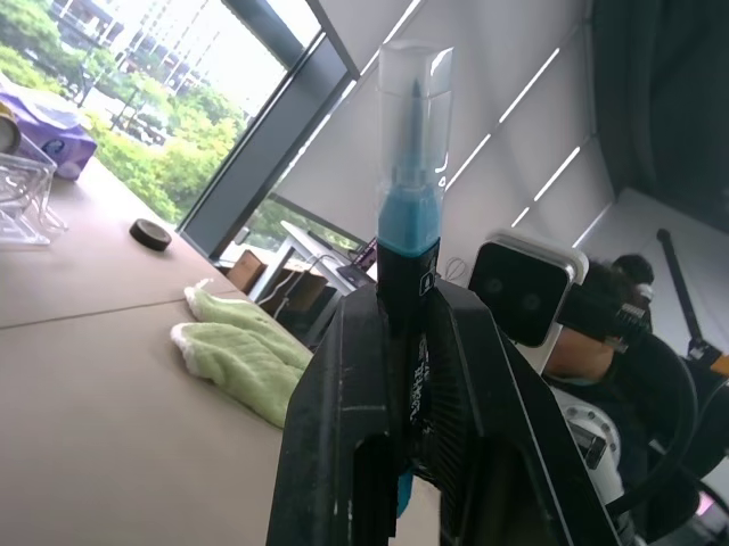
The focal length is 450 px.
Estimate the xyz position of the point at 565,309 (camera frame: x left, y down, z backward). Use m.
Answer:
(-0.082, 0.015, -0.183)

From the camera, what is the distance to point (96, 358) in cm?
33.3

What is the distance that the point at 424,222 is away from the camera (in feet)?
0.25

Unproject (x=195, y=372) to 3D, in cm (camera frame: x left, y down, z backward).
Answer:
(15.0, 8.8, -40.0)

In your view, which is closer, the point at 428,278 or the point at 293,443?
the point at 293,443

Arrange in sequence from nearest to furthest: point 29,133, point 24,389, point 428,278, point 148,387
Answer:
point 428,278
point 24,389
point 148,387
point 29,133

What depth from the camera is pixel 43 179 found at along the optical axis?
387 millimetres

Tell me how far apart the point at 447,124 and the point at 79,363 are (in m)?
0.34

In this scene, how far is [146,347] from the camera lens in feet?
1.27

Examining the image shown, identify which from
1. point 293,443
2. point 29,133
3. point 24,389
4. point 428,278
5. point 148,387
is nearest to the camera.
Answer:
point 293,443

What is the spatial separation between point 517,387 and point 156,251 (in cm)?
59.0

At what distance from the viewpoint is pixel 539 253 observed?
0.18 m

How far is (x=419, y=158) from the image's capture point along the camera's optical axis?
2.88 inches

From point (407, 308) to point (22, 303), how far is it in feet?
1.18

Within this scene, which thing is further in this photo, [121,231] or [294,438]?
[121,231]

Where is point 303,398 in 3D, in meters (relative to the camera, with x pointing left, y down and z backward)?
(0.009, 0.018, -0.067)

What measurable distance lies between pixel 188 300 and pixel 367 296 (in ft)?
1.50

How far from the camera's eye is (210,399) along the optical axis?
0.38 m

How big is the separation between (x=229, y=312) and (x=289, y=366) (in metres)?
0.10

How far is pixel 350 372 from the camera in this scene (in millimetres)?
68

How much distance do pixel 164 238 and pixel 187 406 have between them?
0.30 m

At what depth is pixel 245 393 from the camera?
412mm

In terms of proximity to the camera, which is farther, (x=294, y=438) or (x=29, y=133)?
(x=29, y=133)
